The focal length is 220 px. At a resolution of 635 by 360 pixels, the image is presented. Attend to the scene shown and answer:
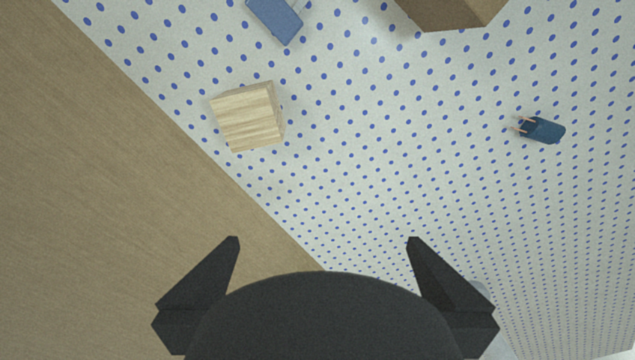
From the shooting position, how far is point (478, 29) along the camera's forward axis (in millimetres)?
211

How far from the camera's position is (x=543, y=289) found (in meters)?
0.45

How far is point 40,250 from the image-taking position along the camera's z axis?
1433 mm

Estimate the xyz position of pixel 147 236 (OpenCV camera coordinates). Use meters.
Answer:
(-1.089, 0.361, 1.419)

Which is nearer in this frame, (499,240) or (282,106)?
(282,106)

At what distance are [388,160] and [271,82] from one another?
0.16 meters

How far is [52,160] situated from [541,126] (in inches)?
71.54

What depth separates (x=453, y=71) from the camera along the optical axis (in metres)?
0.23

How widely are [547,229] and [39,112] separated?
1794 mm

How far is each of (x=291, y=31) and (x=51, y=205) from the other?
6.075 feet

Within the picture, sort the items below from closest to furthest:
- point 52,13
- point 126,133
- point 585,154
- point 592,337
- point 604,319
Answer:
point 585,154 → point 604,319 → point 592,337 → point 52,13 → point 126,133

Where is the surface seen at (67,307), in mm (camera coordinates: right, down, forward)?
(-1978, 1005, 1759)

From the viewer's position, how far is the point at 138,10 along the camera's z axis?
7.51 inches

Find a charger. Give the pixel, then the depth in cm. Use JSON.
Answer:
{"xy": [278, 17], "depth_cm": 18.7}

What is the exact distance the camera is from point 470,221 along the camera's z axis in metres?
0.34

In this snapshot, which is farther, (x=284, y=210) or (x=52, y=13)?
(x=52, y=13)

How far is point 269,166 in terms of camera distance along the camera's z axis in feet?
0.90

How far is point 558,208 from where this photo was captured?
1.103 feet

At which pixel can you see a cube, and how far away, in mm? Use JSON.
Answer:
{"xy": [250, 116], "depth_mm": 194}
